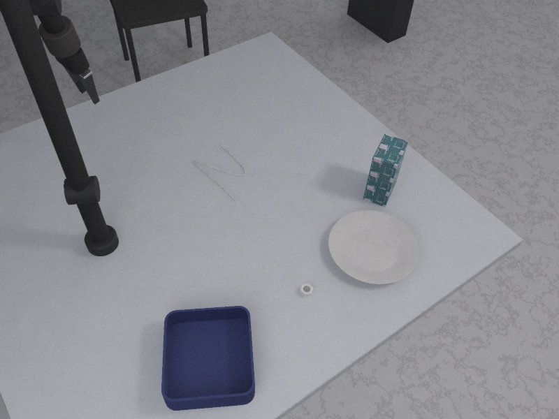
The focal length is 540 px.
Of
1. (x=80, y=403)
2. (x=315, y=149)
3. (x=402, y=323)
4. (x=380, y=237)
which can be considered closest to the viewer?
(x=80, y=403)

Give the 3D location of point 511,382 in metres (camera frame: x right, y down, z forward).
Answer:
(0.850, 0.635, 1.968)

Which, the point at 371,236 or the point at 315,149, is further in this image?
the point at 315,149

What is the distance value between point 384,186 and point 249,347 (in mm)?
517

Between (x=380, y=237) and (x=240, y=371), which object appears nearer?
(x=240, y=371)

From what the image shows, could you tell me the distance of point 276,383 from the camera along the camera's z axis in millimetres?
1081

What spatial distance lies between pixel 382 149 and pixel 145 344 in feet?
2.309

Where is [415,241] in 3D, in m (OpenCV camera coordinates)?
(0.326, 0.076, 1.287)

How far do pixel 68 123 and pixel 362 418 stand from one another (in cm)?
142.1

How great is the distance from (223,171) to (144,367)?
56.2 cm

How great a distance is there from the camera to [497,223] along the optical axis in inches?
53.58

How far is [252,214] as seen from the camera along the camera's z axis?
135.5 cm

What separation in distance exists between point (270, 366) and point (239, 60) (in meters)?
1.054

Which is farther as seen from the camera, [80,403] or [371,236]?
[371,236]

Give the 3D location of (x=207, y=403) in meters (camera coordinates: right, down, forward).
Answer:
(-0.137, 0.373, 1.029)

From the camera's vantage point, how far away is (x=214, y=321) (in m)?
1.160

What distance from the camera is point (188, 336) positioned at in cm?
113.7

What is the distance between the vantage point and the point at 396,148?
129.9cm

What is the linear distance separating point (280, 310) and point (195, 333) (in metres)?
0.191

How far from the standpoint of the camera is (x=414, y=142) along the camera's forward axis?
275.9 cm

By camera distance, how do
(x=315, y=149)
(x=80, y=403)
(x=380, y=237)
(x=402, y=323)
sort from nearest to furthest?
(x=80, y=403)
(x=402, y=323)
(x=380, y=237)
(x=315, y=149)

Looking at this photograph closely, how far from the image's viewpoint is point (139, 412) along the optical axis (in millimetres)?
1037

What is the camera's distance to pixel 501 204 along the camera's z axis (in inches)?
98.93
